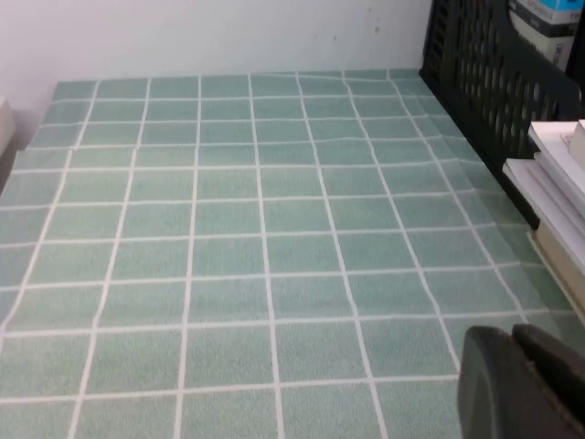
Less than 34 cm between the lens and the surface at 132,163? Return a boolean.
false
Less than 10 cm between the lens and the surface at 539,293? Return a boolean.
false
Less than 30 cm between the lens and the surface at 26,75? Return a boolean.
false
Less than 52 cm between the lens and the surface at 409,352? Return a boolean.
true
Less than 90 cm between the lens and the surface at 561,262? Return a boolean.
true
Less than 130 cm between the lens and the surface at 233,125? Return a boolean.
true
